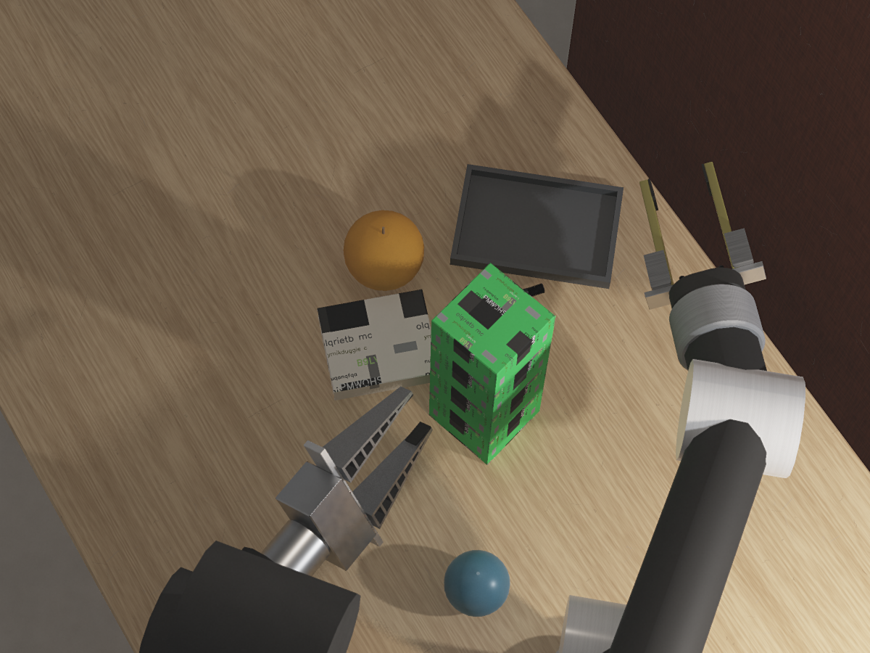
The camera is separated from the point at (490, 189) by 1.75 metres.
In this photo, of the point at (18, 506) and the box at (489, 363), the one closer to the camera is the box at (489, 363).
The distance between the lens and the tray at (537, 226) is 1.74 metres.
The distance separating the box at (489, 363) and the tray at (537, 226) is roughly 0.31 metres.
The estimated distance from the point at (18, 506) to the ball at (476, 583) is 1.21 metres.
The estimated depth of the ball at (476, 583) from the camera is 1.54 metres.
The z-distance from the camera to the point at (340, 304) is 1.68 metres.
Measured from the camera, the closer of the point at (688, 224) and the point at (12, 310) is the point at (12, 310).
